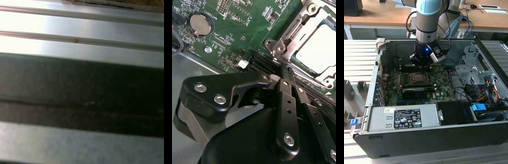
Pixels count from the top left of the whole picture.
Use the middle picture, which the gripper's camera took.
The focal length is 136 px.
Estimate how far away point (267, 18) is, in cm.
13.1
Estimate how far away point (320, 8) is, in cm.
11.9
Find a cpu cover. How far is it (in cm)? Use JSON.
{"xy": [302, 19], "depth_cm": 12.6}
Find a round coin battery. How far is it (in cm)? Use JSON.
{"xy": [200, 25], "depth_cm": 13.2}
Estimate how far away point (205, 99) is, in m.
0.066
